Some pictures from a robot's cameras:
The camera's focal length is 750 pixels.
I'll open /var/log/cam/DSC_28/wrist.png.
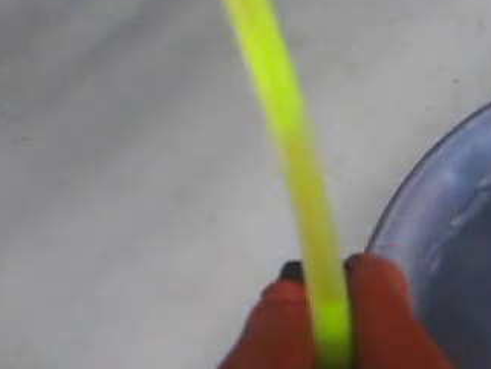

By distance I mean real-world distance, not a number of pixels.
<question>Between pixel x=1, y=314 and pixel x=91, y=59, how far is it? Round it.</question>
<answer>14 cm</answer>
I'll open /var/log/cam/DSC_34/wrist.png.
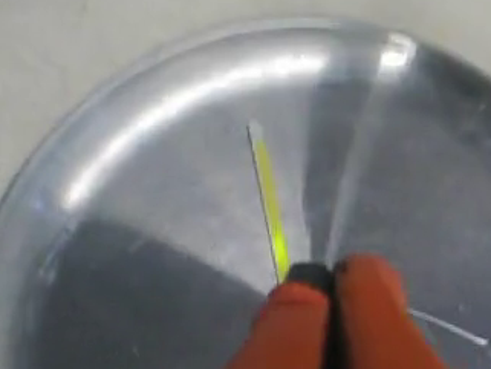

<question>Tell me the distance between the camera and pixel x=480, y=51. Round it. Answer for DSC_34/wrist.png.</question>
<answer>34 cm</answer>
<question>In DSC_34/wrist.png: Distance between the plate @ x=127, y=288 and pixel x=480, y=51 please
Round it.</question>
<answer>19 cm</answer>
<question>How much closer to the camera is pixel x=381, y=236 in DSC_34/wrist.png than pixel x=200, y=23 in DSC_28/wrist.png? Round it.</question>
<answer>8 cm</answer>
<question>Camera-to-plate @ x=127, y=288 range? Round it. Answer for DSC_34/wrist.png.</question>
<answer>32 cm</answer>
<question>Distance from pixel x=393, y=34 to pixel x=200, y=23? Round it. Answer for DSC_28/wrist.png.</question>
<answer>11 cm</answer>
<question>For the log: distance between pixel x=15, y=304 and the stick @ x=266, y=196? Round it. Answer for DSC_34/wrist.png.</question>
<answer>11 cm</answer>
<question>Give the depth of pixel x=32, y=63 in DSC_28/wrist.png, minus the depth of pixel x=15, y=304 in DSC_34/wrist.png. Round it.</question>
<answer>11 cm</answer>
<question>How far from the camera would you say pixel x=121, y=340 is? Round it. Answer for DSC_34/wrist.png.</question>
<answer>31 cm</answer>
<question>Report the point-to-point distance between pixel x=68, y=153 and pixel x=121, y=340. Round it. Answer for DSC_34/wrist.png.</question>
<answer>8 cm</answer>
